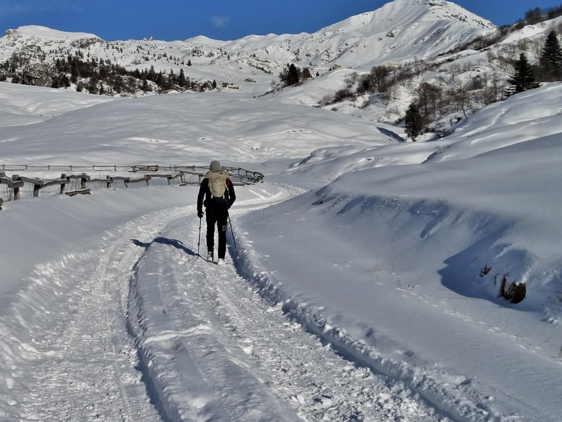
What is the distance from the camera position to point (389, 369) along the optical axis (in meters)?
4.25

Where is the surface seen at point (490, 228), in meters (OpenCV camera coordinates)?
(3.35, 0.28, 7.34)

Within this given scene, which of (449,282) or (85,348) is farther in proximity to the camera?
(449,282)

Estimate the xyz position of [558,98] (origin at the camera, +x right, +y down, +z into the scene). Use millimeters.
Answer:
(23079, -9298, 38528)

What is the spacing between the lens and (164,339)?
4.75m

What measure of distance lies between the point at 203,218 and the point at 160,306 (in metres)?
10.1

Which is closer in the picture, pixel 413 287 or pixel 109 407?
pixel 109 407

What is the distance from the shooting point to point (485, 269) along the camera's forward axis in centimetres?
656

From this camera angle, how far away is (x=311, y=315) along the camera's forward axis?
18.5 ft

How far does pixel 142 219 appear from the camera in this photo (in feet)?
49.7

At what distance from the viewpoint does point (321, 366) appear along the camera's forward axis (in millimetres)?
4425

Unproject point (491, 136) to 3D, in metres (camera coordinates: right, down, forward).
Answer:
(10.08, -3.58, 22.10)

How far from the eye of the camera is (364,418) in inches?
139

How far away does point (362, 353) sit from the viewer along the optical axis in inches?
179

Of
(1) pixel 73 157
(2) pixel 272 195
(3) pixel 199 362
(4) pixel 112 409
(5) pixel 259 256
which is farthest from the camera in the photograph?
(1) pixel 73 157

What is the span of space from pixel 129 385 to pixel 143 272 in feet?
13.4

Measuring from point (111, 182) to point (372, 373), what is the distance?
1811 cm

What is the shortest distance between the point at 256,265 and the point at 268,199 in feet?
58.0

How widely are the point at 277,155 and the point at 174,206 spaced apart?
128ft

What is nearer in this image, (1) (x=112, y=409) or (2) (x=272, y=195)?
(1) (x=112, y=409)

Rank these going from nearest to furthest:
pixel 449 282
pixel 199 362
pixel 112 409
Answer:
pixel 112 409 → pixel 199 362 → pixel 449 282

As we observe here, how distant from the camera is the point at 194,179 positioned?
36.5 meters

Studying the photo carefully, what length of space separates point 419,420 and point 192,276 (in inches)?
198
